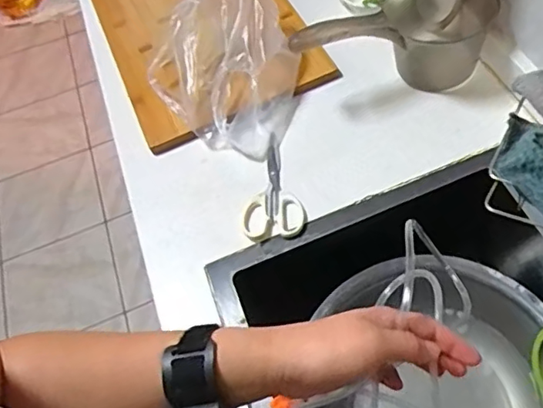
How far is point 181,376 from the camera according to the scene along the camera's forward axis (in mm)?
379

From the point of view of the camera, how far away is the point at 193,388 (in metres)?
0.376

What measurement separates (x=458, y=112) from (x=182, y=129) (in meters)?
0.379

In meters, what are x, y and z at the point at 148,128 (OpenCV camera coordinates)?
(-0.167, -0.105, 0.785)

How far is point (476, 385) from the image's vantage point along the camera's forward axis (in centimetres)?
70.7

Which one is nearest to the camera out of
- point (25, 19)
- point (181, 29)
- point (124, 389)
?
point (124, 389)

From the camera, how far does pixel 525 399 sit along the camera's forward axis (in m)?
0.676

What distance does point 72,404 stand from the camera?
0.385 metres

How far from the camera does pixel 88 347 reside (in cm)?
39.5

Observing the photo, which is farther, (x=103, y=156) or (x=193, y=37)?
(x=103, y=156)

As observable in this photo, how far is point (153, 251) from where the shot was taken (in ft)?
2.355

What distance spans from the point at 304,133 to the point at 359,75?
12.5cm

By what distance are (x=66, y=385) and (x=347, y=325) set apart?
0.187 meters

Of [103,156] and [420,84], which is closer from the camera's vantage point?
[420,84]

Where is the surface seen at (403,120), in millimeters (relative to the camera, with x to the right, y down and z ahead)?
(181, -114, 742)

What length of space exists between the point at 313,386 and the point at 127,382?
0.124m

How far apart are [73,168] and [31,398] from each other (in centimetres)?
151.4

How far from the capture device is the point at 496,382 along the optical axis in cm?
70.4

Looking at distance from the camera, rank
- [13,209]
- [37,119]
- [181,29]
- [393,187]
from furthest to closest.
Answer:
[37,119] > [13,209] > [181,29] > [393,187]

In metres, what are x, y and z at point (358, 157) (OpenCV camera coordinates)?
(0.115, -0.061, 0.721)

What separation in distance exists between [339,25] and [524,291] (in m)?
0.413

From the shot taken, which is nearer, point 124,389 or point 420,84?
point 124,389

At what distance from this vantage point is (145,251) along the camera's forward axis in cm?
72.9
